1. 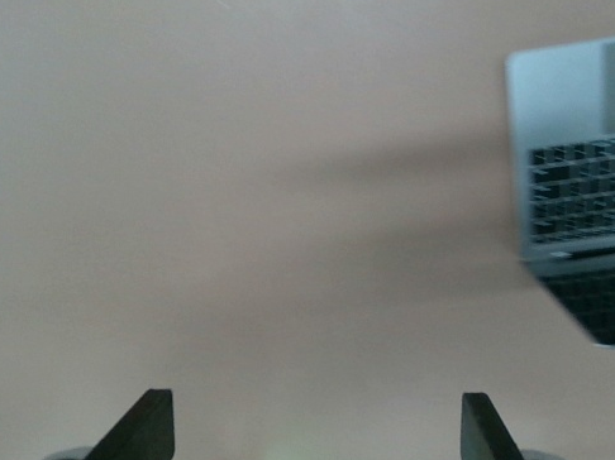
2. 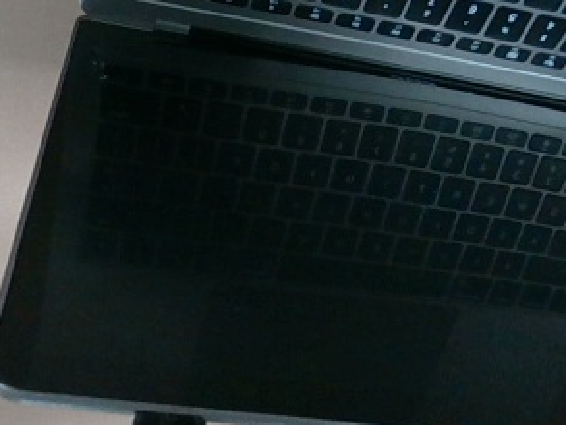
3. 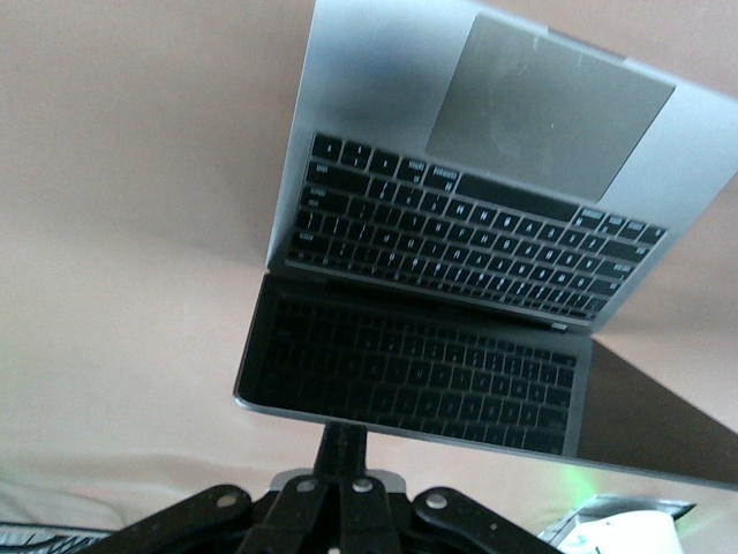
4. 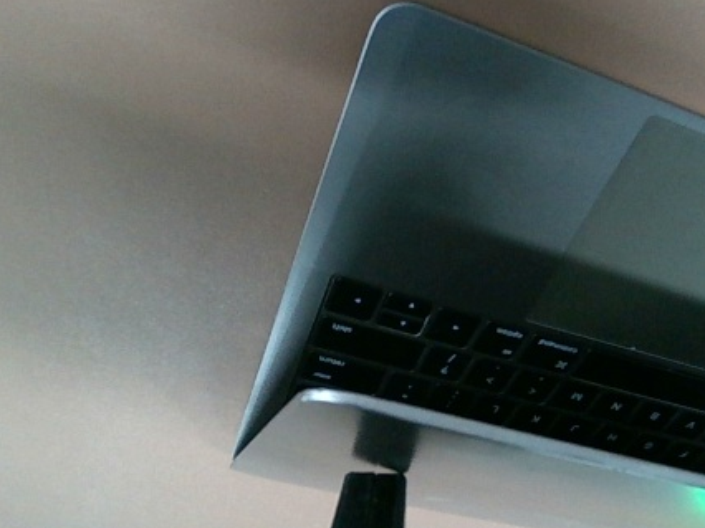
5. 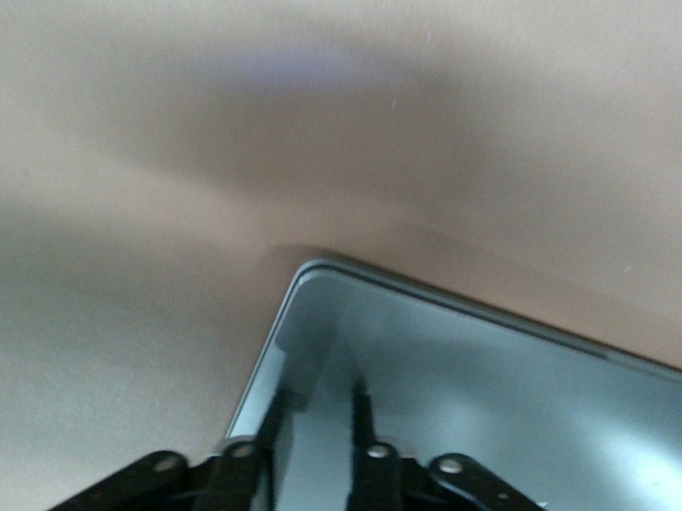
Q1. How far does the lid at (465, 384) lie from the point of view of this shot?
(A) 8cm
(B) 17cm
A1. B

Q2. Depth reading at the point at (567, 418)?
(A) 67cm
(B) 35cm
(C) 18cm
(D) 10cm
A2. C

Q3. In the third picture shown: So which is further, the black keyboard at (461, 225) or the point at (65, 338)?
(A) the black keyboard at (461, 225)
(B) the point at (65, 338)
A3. B

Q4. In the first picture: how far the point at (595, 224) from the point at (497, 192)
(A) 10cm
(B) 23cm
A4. A

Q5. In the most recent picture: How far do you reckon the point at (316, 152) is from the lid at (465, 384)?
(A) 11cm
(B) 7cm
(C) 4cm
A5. A

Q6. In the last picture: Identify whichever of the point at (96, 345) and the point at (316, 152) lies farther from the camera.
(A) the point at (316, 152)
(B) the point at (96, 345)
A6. B

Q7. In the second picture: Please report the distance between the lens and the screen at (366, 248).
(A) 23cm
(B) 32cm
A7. A

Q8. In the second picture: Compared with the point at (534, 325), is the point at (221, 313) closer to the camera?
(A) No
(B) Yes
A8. B

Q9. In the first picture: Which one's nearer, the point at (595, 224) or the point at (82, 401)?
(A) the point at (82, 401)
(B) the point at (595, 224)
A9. B

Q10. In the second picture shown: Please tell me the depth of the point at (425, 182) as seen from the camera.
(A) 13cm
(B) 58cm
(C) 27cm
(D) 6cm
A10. C

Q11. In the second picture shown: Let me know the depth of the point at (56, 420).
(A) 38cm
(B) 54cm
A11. B

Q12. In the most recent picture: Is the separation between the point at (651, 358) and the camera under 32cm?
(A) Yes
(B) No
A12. A

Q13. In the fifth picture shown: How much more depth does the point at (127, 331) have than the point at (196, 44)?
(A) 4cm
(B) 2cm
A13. A

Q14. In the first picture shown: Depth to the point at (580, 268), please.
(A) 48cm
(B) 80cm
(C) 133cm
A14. A

